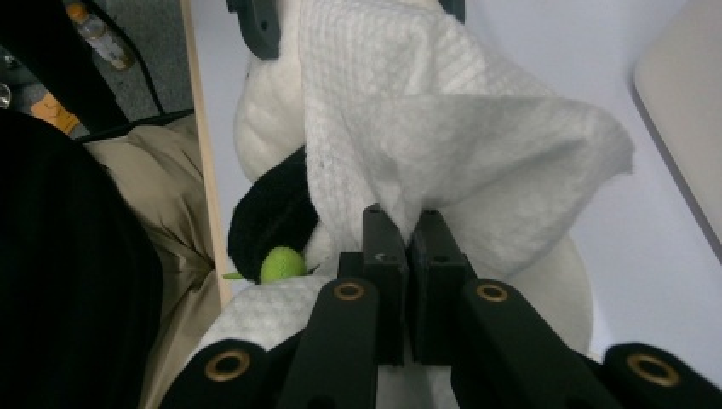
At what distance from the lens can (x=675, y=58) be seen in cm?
23.3

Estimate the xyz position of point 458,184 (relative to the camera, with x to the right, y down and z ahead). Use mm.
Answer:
(29, -6, 108)

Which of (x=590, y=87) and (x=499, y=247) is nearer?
(x=499, y=247)

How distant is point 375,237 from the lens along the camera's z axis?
8.9 centimetres

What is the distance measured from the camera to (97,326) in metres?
0.285

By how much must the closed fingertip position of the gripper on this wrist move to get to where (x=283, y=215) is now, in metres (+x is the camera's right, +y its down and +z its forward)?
(-0.038, -0.002, 0.028)

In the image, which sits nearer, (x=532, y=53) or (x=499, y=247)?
(x=499, y=247)

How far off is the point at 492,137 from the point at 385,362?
6.3 cm

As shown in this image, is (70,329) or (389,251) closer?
(389,251)

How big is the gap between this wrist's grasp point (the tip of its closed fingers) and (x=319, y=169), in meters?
0.034

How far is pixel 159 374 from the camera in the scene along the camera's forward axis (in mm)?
318

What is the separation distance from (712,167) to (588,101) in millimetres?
86

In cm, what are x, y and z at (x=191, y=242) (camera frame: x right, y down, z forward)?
(-17.6, 4.0, 38.3)

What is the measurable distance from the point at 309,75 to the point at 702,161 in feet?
0.821

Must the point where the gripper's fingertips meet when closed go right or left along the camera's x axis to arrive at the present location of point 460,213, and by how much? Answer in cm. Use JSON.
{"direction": "right", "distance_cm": 2.3}

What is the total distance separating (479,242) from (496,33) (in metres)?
0.244

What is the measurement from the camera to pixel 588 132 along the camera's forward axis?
96 millimetres

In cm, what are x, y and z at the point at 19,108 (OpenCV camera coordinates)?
(-100.4, -28.3, 108.2)

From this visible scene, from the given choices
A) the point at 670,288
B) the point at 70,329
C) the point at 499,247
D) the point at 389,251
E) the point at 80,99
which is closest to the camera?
the point at 389,251

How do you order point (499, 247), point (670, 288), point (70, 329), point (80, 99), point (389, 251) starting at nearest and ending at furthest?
point (389, 251) < point (499, 247) < point (670, 288) < point (70, 329) < point (80, 99)

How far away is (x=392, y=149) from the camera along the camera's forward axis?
3.89 inches

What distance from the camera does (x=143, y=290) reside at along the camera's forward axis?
1.062 ft

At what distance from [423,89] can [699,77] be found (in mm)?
214

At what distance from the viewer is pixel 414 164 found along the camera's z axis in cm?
9.9

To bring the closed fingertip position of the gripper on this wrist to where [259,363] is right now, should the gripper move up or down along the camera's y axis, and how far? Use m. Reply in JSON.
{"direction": "down", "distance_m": 0.017}

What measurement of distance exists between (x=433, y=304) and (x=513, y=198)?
0.174 ft

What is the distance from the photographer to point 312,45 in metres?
0.138
